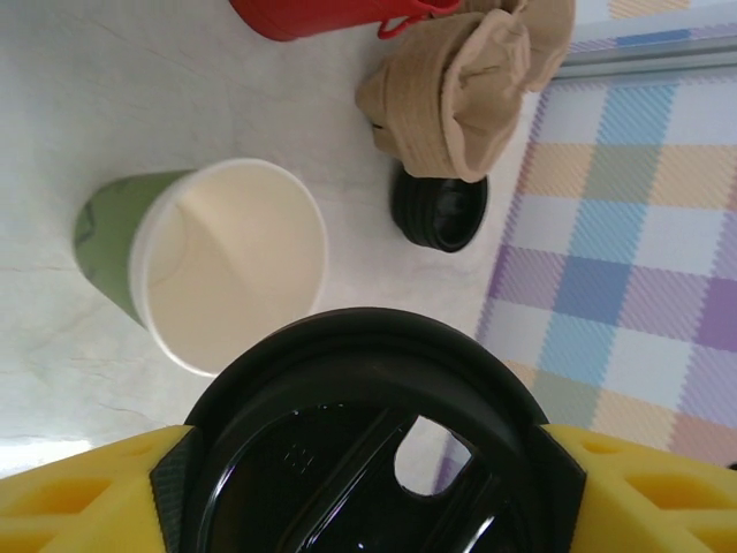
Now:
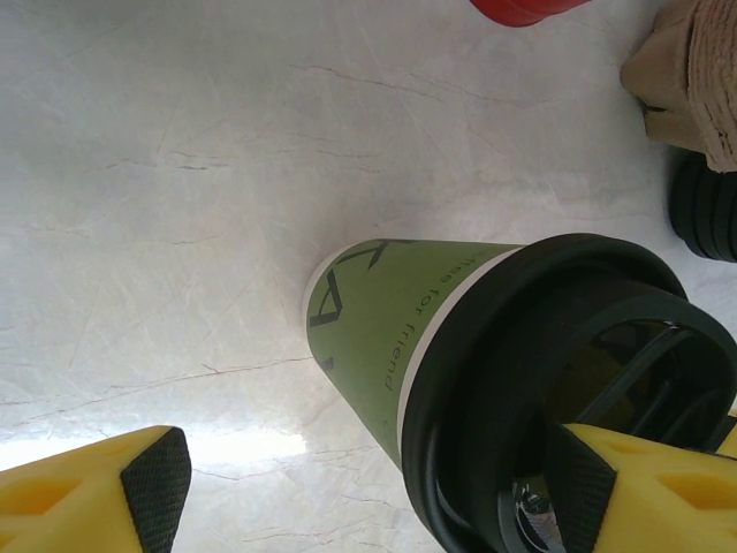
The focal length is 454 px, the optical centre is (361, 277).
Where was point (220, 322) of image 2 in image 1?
out of view
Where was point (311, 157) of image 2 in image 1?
[84, 95]
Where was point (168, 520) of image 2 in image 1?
on the gripper
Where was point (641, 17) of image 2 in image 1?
[370, 61]
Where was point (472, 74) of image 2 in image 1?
[235, 65]
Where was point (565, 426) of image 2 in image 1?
on the gripper
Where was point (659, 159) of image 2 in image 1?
[384, 166]
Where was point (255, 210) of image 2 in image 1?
[23, 127]
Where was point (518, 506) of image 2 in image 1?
moved
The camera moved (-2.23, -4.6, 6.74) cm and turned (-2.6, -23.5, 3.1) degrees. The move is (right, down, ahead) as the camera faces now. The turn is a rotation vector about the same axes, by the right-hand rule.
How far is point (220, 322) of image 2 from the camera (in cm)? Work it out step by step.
Match in image 1: out of view, so can't triangulate
Depth ≈ 17.8 cm
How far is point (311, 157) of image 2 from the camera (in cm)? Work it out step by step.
Match in image 1: (84, 95)
Lens distortion: small
Without the rotation = (84, 95) rotated by (2.6, 23.5, -3.1) degrees = (287, 107)
Parallax in y = 107 - 157 = -50 px
Pixels from centre = 107 - 277 = -170 px
Depth = (focal length × move down - pixels from centre × move ahead) / parallax = (454 × (-4.6) - (-170) × 6.74) / (-50) = (-2088.4 - (-1145.8)) / (-50) = -942.6 / (-50) = 18.9 cm
